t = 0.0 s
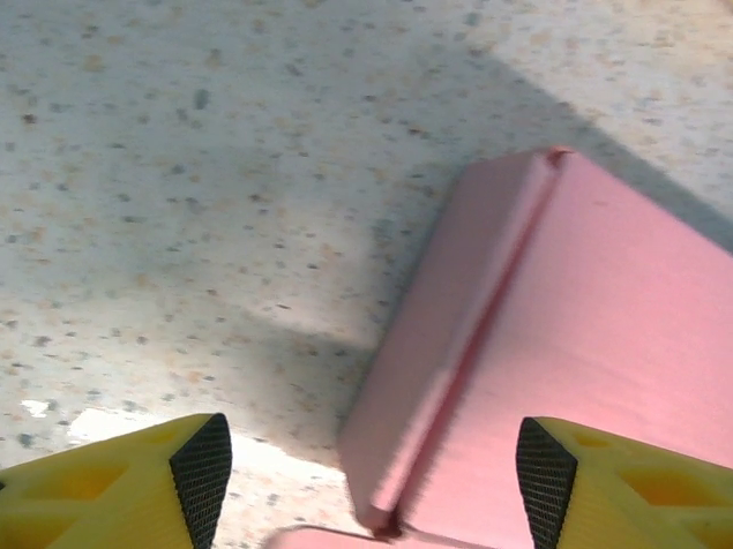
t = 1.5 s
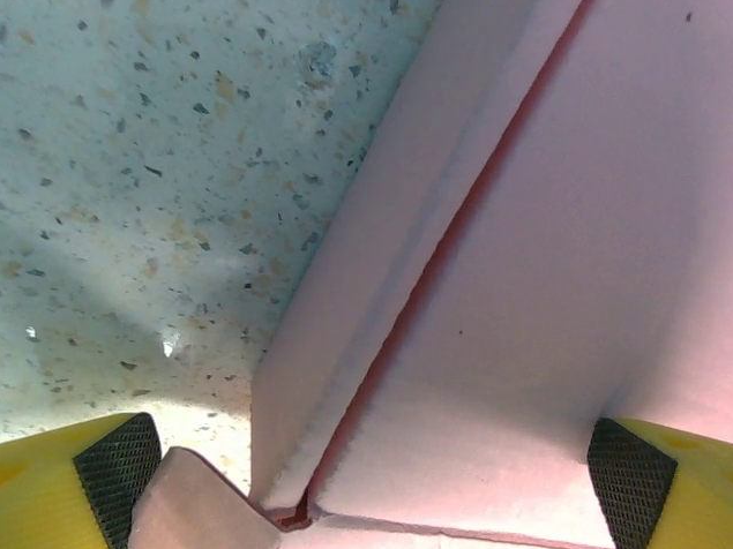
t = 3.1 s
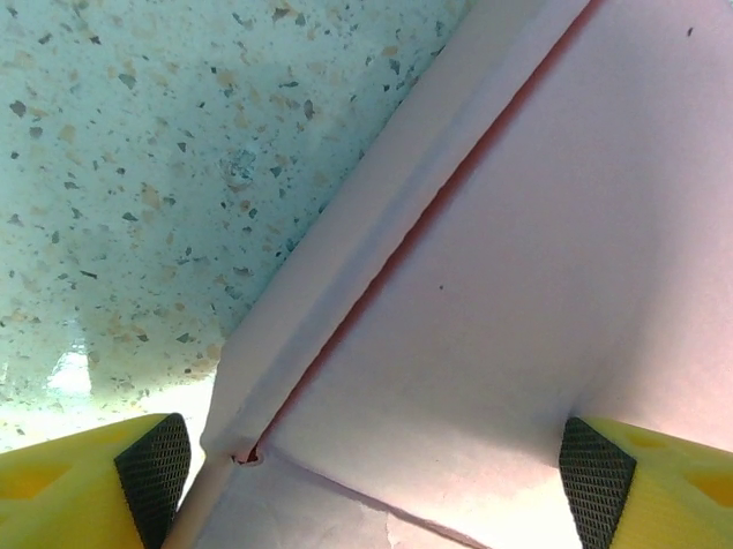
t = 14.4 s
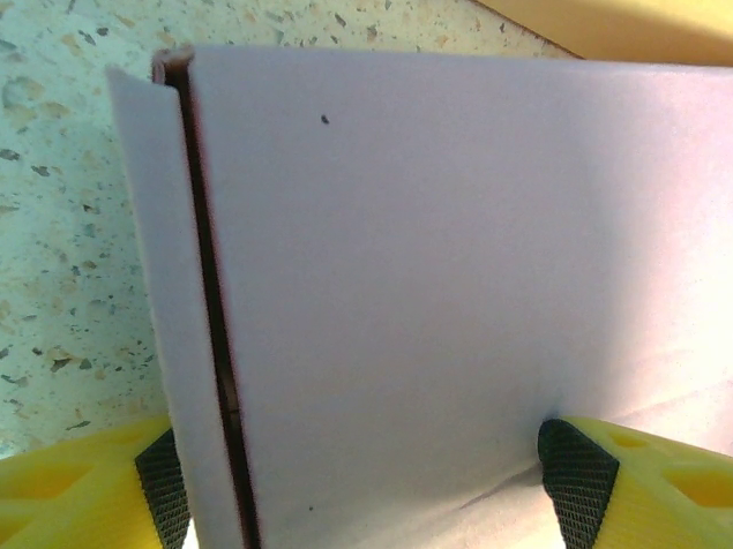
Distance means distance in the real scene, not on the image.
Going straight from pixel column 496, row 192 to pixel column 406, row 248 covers 1.7 centimetres.
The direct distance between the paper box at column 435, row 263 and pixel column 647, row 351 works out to 5.7 centimetres.
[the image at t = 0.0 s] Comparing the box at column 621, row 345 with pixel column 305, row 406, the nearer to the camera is the box at column 621, row 345.
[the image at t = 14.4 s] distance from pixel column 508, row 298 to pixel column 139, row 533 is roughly 7.1 centimetres
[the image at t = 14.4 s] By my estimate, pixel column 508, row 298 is 7.4 centimetres from the camera.
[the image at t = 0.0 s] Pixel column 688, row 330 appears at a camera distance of 12.9 centimetres.
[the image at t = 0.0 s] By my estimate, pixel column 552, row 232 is 11.0 centimetres from the camera.
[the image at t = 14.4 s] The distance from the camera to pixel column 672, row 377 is 9.8 centimetres.
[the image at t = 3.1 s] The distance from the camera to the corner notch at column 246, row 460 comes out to 7.3 centimetres.
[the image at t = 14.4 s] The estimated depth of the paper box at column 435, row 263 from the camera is 6.6 centimetres.
